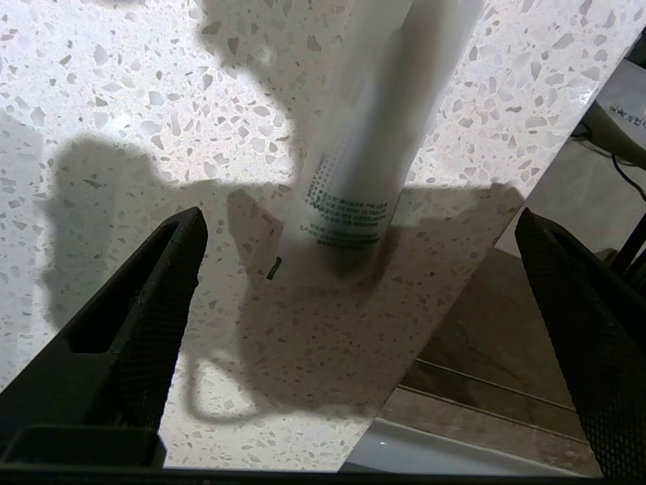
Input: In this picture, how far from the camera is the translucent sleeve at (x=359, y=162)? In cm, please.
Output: Somewhere near 12.4 cm.
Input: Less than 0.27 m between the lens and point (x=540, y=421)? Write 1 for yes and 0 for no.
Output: 0
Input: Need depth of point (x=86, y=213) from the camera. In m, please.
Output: Its depth is about 0.154 m.
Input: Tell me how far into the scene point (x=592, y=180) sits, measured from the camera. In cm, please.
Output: The depth is 106.3 cm.
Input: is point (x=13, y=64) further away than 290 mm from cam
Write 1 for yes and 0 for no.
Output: 0
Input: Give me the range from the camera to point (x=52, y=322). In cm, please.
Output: I'd say 17.7 cm.
